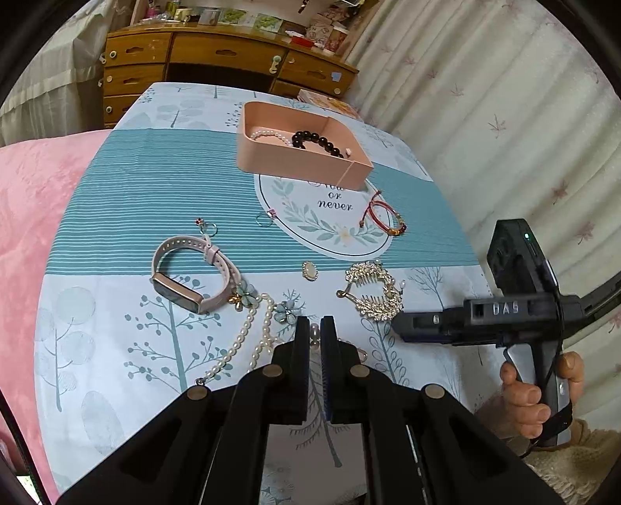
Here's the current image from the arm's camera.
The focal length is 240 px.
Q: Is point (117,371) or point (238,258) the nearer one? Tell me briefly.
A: In the depth comparison of point (117,371) and point (238,258), the closer one is point (117,371).
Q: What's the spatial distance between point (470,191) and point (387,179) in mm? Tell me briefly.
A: As the crow flies, point (470,191) to point (387,179) is 291 mm.
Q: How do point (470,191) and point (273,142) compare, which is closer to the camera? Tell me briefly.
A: In the comparison between point (470,191) and point (273,142), the closer to the camera is point (273,142).
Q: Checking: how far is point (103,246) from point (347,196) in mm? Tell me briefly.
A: A string stretched from point (103,246) to point (347,196) would measure 303 mm.
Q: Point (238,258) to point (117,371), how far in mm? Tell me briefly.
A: distance from point (238,258) to point (117,371) is roughly 145 mm
